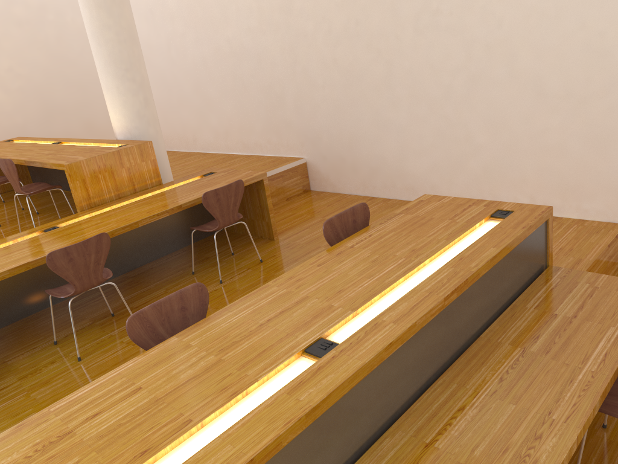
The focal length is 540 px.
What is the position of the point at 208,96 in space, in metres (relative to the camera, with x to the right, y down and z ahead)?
(-1.26, -1.69, 6.69)

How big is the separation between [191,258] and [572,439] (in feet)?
11.3

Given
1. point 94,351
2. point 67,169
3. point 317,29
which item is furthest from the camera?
point 317,29

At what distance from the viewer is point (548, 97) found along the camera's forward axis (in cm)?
394

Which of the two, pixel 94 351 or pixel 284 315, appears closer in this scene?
pixel 284 315

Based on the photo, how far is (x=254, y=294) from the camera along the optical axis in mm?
2312

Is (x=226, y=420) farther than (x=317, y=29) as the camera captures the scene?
No

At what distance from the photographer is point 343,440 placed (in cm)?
171

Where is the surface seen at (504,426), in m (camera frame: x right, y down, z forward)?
(0.65, 0.65, 1.79)

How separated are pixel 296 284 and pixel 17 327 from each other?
2524 millimetres

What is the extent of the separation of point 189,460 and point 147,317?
2.74ft

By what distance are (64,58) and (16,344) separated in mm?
5204

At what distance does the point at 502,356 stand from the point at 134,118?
3923 millimetres

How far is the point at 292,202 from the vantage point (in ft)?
18.6

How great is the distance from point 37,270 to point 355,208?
8.20 feet

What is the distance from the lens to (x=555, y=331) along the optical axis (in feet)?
7.40

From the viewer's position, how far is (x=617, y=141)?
12.2ft

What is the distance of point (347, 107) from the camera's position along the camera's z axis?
17.2 ft

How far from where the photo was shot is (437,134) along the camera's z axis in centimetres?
468

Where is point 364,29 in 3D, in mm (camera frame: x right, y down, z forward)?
(496, -1820, 4811)

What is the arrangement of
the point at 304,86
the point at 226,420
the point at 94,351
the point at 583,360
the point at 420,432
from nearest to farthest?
the point at 226,420 < the point at 420,432 < the point at 583,360 < the point at 94,351 < the point at 304,86

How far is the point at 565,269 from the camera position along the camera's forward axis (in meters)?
2.75

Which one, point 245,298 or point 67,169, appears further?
point 67,169
